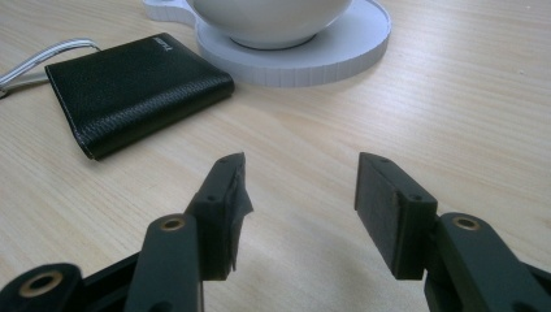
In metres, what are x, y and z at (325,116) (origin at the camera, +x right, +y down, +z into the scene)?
(0.033, -0.026, 0.185)

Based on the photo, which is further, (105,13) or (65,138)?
(105,13)

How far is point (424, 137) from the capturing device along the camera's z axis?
0.553 feet

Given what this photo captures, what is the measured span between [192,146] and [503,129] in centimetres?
18.9

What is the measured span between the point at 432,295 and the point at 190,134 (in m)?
0.152

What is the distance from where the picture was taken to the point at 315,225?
134 millimetres

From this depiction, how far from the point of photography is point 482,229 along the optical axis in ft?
0.206

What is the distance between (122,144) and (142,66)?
6.8 cm

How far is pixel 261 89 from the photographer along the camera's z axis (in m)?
0.207

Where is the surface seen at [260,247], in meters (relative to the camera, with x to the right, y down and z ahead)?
(-0.007, 0.042, 0.128)

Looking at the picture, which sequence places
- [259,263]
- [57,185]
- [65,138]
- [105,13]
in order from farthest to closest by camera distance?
[105,13]
[65,138]
[57,185]
[259,263]

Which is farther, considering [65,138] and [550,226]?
[65,138]

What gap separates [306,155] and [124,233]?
0.336 ft

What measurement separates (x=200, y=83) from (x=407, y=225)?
0.159 meters

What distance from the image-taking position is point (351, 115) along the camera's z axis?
18.5 cm

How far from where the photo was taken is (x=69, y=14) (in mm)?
317

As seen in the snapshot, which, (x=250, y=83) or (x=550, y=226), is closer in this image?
(x=550, y=226)

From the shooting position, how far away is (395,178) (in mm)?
79

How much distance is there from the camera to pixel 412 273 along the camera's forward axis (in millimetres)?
74

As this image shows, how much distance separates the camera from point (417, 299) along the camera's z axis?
110 mm

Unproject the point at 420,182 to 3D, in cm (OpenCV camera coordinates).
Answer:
(7.6, 1.4, 14.7)

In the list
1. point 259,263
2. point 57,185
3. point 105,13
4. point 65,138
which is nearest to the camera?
point 259,263

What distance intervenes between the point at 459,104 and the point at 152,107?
0.199 metres
